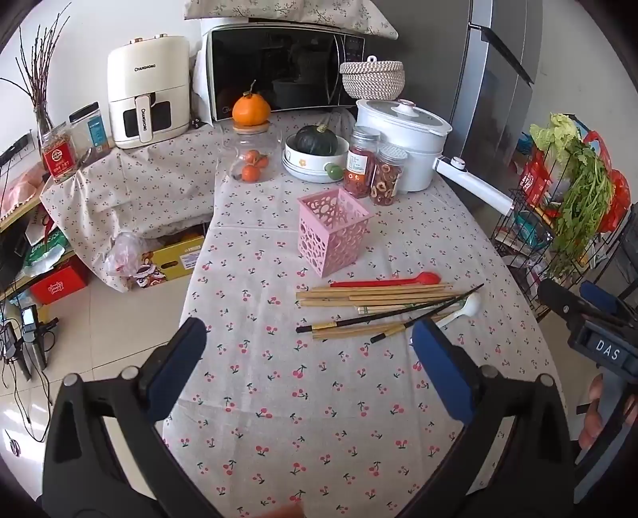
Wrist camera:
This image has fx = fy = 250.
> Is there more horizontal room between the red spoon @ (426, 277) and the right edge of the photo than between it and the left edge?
no
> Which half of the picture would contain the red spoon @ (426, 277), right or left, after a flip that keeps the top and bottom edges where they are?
left
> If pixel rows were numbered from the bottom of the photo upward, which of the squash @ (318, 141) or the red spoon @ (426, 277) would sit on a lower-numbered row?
the red spoon
